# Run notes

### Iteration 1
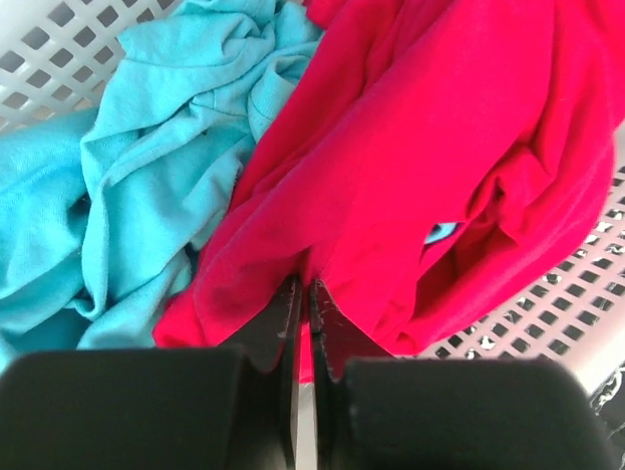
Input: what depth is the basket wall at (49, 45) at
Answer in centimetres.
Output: roughly 11.7 centimetres
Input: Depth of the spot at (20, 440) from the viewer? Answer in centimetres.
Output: roughly 2.9 centimetres
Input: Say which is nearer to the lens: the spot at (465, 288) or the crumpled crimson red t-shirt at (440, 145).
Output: the crumpled crimson red t-shirt at (440, 145)

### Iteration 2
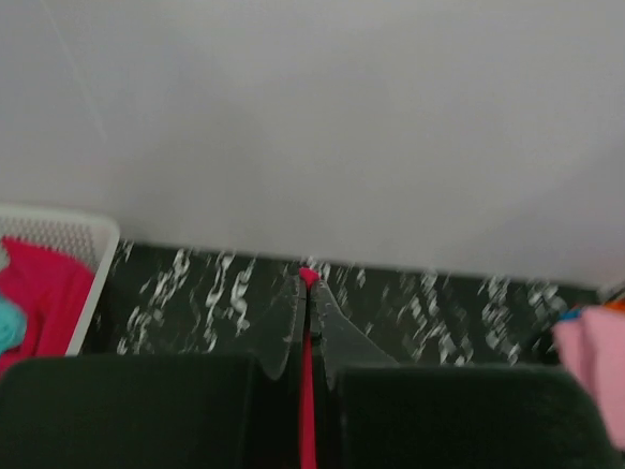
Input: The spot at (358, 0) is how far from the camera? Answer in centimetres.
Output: roughly 41.5 centimetres
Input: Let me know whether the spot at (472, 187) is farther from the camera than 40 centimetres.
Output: yes
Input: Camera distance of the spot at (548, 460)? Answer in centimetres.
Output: roughly 2.9 centimetres
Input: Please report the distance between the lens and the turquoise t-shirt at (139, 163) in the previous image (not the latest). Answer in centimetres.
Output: roughly 13.6 centimetres
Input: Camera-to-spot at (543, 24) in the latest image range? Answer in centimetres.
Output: roughly 43.5 centimetres
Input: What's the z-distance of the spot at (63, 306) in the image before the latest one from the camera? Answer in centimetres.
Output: roughly 13.6 centimetres
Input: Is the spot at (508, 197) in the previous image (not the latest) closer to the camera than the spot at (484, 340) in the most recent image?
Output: yes
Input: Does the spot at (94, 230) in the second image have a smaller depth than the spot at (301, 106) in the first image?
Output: no
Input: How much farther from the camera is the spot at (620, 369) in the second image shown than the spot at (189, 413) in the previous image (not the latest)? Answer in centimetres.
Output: 60.8 centimetres
